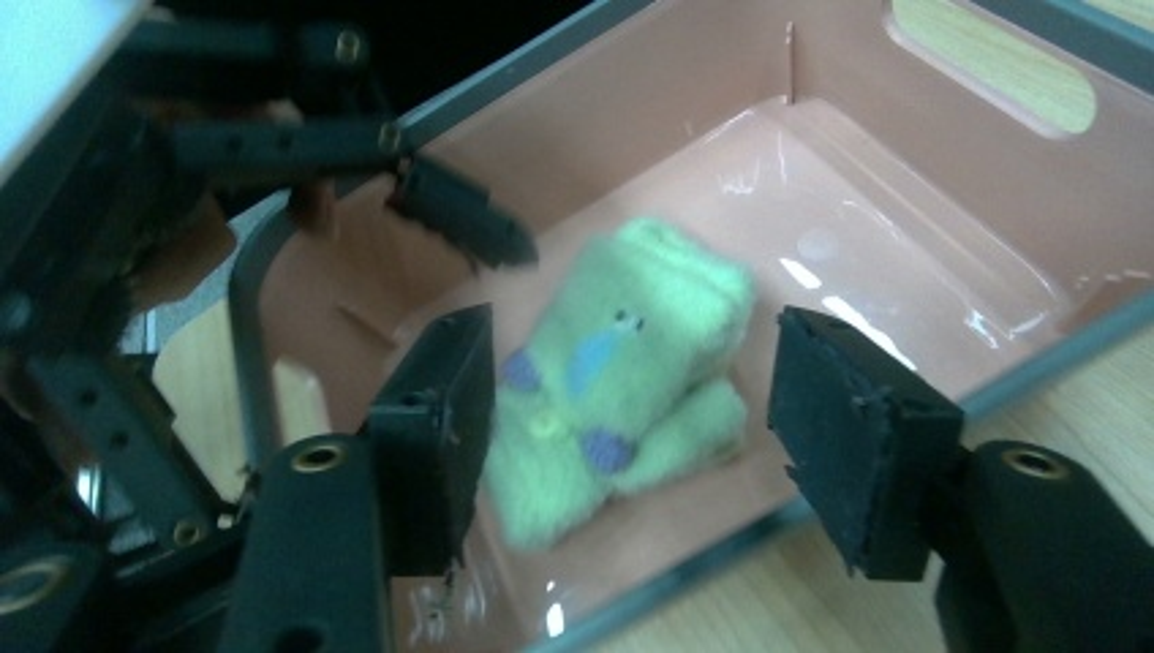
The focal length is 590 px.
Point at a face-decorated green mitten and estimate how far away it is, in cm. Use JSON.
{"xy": [619, 401], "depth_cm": 18.4}
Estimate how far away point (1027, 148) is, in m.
0.186
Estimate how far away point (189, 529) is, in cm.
10.0
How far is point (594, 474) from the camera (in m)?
0.186
